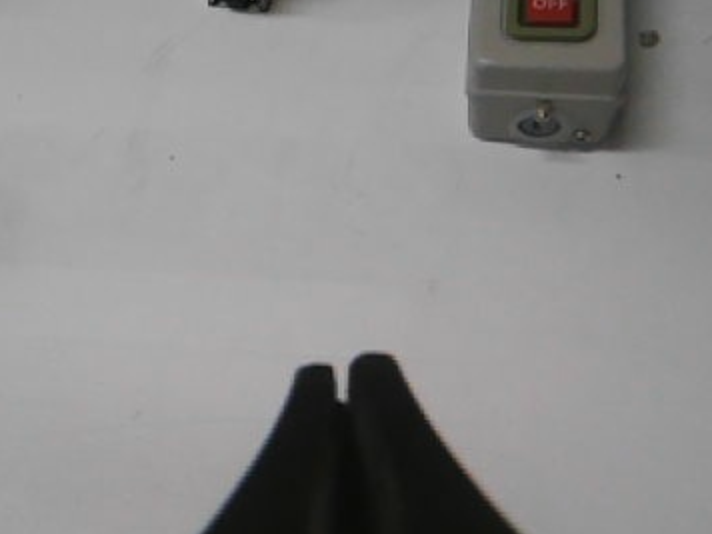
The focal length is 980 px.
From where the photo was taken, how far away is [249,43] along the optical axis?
437 millimetres

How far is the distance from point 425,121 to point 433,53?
0.037 metres

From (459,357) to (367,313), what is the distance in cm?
3.8

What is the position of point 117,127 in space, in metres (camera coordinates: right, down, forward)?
(-0.103, -0.060, 0.418)

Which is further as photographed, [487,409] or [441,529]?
[487,409]

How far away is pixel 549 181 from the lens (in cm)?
39.3

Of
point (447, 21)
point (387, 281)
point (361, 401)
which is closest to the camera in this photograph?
point (361, 401)

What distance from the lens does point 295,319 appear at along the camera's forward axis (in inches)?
14.59

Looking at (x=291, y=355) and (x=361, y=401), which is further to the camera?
(x=291, y=355)

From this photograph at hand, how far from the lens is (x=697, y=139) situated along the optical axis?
0.399 meters

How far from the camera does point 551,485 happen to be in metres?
0.336

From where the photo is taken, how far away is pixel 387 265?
379mm

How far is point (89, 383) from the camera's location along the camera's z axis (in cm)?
36.1

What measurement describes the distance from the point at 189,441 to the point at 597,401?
142 millimetres

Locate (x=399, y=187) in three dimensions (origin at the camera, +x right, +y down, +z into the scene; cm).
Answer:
(1.7, -3.2, 39.6)

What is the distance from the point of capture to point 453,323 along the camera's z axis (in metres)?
0.366

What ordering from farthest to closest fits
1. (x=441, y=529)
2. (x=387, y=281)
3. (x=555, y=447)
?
(x=387, y=281)
(x=555, y=447)
(x=441, y=529)

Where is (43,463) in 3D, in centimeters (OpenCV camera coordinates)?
(-10.8, 6.7, 34.8)

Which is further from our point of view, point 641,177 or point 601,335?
point 641,177

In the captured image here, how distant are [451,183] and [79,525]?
185 mm

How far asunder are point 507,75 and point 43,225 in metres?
0.193

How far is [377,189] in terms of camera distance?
0.396 m

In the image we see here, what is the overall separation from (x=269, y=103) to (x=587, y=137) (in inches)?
5.28
